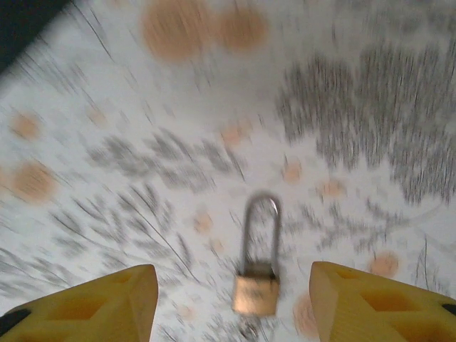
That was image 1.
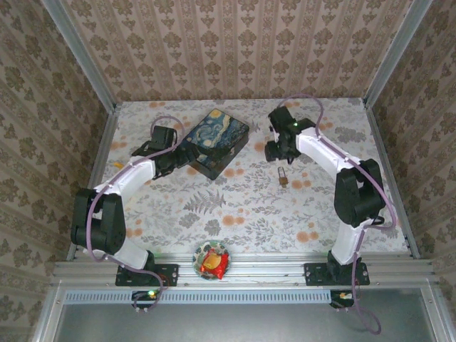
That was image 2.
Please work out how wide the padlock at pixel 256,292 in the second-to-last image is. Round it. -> 3 centimetres
